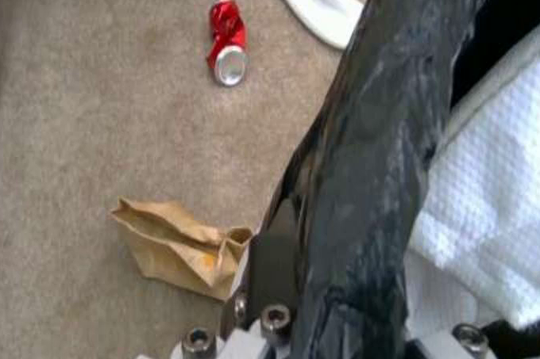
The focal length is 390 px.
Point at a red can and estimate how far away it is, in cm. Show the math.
Location: (229, 59)
Edge pixels: (214, 42), (245, 42)
Size in pixels = 245 - 214 = 31 px
Physical size ≈ 5.3 cm
Distance from the camera = focal length × physical size / size in pixels = 390 × 5.3 / 31 = 66.7 cm
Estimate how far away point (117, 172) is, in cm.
56.9
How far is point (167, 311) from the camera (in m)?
0.496
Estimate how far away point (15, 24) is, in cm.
66.1
